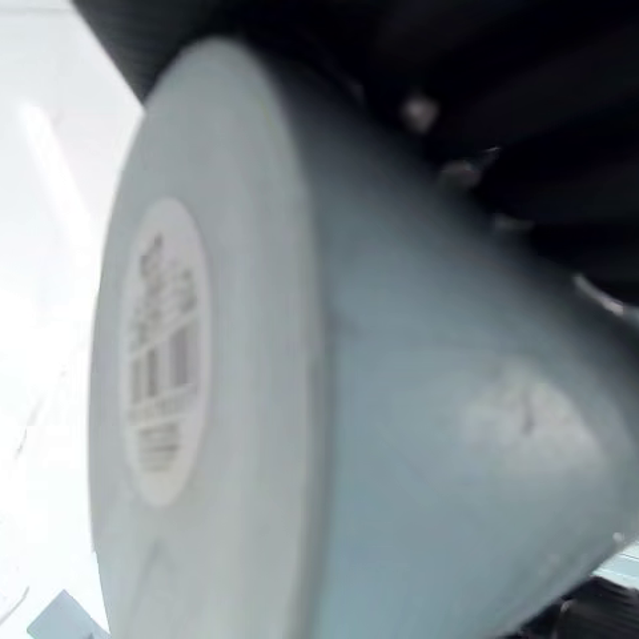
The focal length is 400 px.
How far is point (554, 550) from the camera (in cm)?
6.7
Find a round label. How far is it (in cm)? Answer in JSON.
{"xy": [164, 358], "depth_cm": 6.6}
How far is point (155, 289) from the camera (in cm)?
6.9
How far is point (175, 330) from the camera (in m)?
0.064
